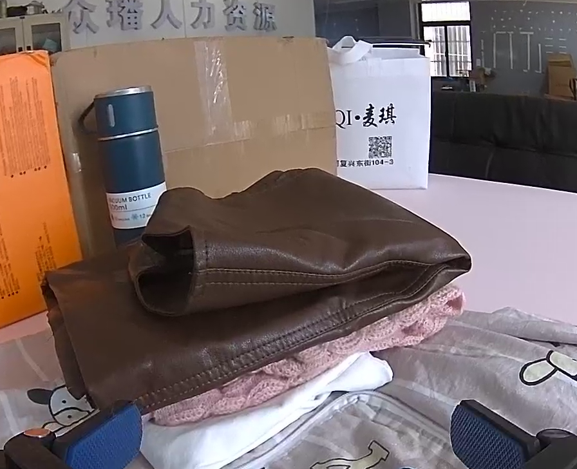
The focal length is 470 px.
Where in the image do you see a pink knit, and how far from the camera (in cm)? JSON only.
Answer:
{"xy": [373, 337], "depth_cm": 28.8}

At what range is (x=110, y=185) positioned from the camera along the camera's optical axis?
48.0 cm

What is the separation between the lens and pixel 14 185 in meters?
0.45

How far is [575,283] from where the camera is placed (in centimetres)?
44.5

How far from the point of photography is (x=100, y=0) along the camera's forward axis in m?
3.86

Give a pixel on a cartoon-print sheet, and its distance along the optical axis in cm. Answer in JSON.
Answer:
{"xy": [535, 377], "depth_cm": 24.7}

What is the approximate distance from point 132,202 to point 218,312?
266 millimetres

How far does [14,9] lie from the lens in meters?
3.05

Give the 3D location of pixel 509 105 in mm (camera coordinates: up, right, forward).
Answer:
(510, 831, 1659)

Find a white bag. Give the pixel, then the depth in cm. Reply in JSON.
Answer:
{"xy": [383, 119], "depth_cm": 84.0}

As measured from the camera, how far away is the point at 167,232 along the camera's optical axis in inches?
10.38

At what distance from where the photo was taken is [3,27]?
9.676ft

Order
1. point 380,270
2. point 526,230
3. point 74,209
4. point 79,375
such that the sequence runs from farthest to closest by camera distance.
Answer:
point 526,230 > point 74,209 > point 380,270 > point 79,375

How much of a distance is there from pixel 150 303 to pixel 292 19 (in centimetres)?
621.8

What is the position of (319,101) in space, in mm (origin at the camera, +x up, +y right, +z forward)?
(202, 46, 711)

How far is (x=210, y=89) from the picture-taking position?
59.7cm

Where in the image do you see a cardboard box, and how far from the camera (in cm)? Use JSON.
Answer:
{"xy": [232, 100], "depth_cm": 62.0}

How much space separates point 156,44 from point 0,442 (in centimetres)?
46.6

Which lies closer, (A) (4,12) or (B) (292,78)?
(B) (292,78)

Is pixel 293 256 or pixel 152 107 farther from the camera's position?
pixel 152 107

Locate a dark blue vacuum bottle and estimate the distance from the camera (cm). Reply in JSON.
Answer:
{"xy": [132, 164], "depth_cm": 47.4}

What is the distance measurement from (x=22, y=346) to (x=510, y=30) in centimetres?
679.4

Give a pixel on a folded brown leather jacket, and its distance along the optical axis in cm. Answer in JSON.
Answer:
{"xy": [284, 286], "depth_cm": 25.2}
